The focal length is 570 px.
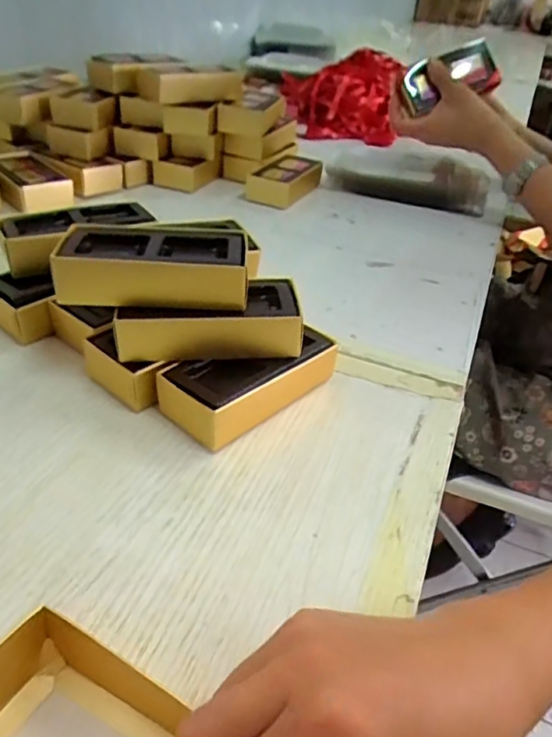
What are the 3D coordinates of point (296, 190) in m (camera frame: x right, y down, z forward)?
(0.029, -0.247, 0.790)

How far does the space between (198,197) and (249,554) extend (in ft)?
1.638

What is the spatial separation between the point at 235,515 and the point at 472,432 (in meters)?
0.531

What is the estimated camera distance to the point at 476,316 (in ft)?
1.623

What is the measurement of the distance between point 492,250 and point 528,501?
1.110 ft

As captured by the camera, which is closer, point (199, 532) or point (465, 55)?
point (199, 532)

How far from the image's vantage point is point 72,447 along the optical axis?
13.41 inches

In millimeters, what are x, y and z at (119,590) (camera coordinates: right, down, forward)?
(-73, 104, 268)

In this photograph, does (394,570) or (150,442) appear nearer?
(394,570)

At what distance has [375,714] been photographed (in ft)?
0.534

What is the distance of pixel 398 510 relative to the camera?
0.322m

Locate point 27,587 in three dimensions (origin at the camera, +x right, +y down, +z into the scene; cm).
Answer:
(-11.6, 10.2, 26.7)

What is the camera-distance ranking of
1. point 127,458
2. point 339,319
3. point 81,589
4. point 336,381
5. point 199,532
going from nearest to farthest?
point 81,589, point 199,532, point 127,458, point 336,381, point 339,319

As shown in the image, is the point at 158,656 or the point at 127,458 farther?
the point at 127,458

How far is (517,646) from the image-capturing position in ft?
0.684

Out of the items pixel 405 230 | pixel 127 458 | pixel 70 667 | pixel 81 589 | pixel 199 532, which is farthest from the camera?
pixel 405 230

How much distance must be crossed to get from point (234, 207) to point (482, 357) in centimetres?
38.6

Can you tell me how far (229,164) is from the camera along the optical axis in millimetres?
749

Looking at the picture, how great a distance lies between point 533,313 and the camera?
0.761m

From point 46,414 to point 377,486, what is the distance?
211 millimetres

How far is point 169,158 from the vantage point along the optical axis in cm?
68.9

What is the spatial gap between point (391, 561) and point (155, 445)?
0.503 feet

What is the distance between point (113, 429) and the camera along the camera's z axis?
0.357 meters
